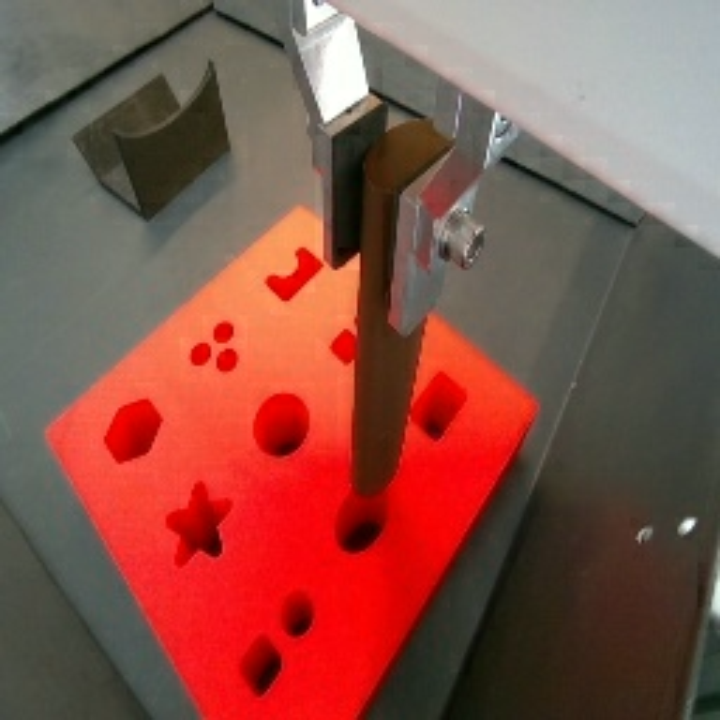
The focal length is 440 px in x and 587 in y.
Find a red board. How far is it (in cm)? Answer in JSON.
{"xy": [212, 462], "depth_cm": 27.0}
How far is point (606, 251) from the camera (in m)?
0.42
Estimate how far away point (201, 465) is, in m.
0.27
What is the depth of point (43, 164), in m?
0.50
